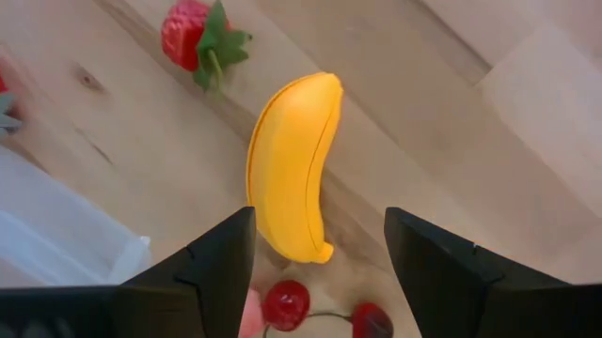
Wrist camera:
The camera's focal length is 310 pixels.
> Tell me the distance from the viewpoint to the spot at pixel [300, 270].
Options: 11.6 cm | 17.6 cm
17.6 cm
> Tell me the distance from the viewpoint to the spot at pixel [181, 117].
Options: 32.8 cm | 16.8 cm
16.8 cm
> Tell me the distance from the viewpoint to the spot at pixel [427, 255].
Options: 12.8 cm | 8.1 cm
8.1 cm
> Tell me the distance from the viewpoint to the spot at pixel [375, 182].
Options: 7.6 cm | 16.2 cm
16.2 cm
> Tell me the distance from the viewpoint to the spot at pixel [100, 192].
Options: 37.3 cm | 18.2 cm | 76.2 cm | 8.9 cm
18.2 cm
